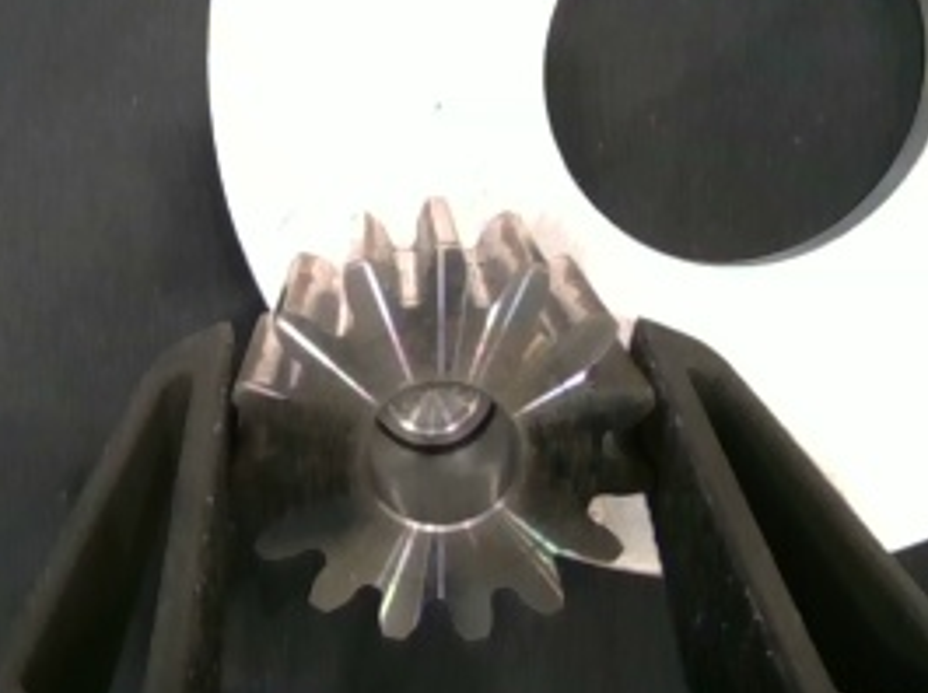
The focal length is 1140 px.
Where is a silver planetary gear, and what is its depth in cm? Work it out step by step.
Location: (439, 393)
Edges: (241, 380), (607, 459)
Span in pixels = sqrt((607 - 241)**2 + (459 - 380)**2) = 374 px
True span ~ 3.6 cm
Depth = focal length * true span / span in pixels = 1140 * 3.6 / 374 = 11.0 cm
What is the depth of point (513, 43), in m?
0.143
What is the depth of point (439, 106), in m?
0.145
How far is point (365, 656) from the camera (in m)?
0.171
